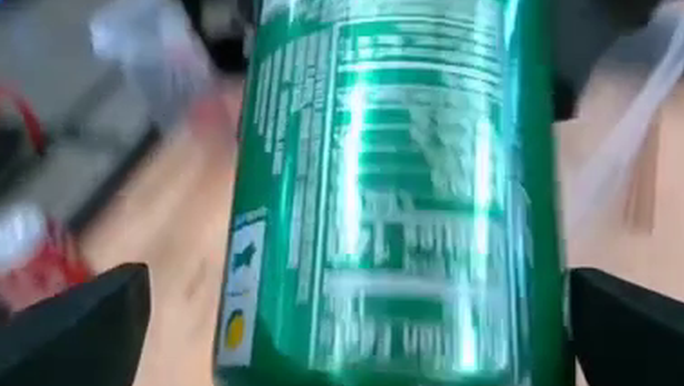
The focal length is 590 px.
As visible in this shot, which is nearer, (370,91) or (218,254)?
(370,91)

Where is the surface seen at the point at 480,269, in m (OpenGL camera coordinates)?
(0.020, -0.011, -0.088)

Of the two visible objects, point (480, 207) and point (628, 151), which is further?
point (628, 151)

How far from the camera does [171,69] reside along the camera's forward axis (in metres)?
0.55

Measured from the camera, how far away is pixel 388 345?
82mm

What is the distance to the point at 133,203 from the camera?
58.9 centimetres

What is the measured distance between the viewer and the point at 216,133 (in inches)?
23.93

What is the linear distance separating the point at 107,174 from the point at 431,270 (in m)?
0.58

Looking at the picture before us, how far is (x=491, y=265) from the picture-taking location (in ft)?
0.29

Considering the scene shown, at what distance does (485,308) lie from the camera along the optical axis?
0.282ft

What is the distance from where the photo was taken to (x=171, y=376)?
0.44 metres

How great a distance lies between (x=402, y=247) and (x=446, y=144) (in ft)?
0.06

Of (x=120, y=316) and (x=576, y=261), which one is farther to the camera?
(x=576, y=261)

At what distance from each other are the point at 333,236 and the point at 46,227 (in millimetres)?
378

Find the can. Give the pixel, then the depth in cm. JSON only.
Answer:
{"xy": [400, 189], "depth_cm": 9.0}

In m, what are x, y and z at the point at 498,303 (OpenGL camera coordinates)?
(0.023, -0.016, -0.087)

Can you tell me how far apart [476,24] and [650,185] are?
46.5 centimetres

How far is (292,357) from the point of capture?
0.08 m
